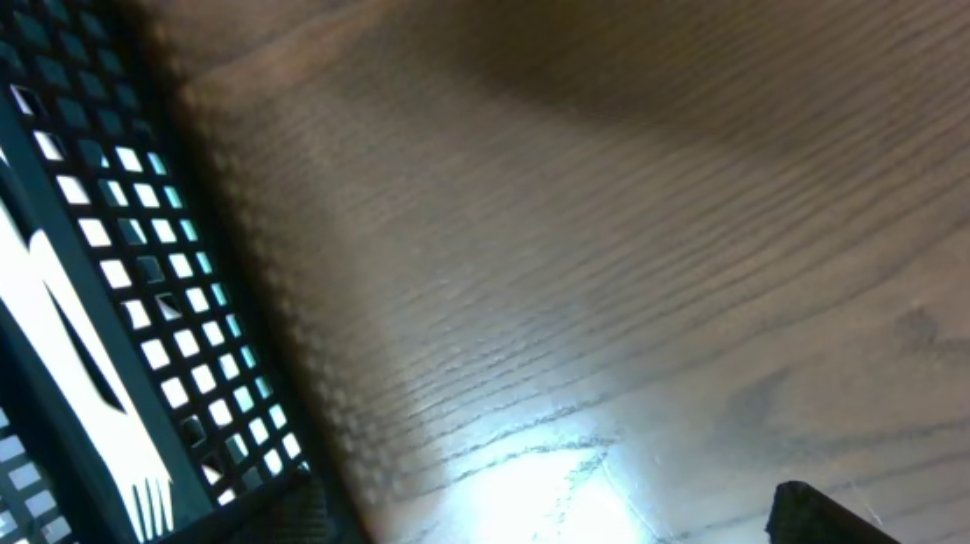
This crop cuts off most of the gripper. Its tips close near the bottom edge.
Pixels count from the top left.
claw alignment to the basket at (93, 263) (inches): 4.4 to the left, then 0.9 up
